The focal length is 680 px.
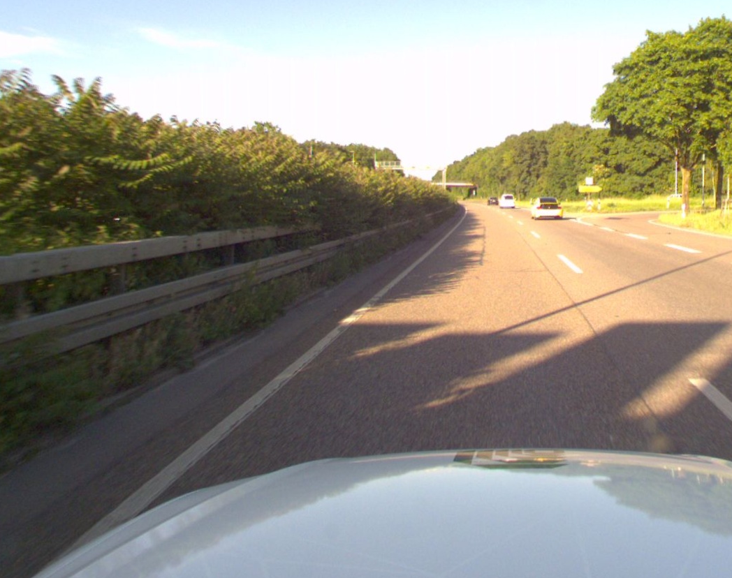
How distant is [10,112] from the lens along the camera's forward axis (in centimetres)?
662

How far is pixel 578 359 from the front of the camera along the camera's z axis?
6381mm

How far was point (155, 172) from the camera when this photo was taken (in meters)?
7.54

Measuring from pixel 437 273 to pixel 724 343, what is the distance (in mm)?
7652

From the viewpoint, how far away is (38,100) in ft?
23.4

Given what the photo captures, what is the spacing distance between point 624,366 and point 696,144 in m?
37.2

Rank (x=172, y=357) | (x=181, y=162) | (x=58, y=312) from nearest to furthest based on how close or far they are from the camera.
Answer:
1. (x=58, y=312)
2. (x=172, y=357)
3. (x=181, y=162)

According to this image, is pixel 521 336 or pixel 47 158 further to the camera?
pixel 521 336

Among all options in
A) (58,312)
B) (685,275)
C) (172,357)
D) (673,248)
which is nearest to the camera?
(58,312)

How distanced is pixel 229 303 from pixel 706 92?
39.1m

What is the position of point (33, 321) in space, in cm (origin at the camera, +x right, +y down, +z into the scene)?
(-215, 17, 517)

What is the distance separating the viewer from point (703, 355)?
6197mm

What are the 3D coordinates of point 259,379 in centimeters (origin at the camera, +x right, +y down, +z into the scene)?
(-84, 74, 633)

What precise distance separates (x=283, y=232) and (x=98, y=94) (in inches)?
168

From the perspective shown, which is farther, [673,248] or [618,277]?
[673,248]

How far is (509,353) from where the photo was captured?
6.77 m

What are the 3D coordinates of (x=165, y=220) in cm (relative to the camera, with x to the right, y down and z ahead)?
(-212, -80, 808)

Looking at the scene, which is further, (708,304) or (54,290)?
(708,304)

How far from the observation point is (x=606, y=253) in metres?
17.4

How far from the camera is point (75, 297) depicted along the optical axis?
6.07m

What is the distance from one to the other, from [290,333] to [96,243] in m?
2.46

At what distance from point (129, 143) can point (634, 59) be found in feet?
128

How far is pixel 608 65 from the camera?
40.2 metres
